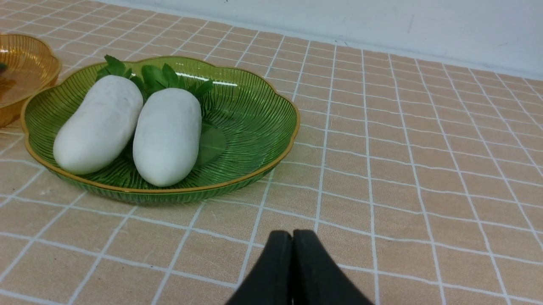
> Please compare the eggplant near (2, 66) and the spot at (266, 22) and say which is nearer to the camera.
Closer: the eggplant near (2, 66)
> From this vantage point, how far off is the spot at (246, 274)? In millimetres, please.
272 millimetres from the camera.
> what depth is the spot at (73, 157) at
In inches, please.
The spot at (73, 157) sits about 11.9 inches away.
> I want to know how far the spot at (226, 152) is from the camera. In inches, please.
It's 15.4 inches away.
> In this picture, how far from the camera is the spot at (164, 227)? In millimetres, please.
It's roughly 297 millimetres from the lens.
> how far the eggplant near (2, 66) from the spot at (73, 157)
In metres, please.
Just about 0.253 metres.
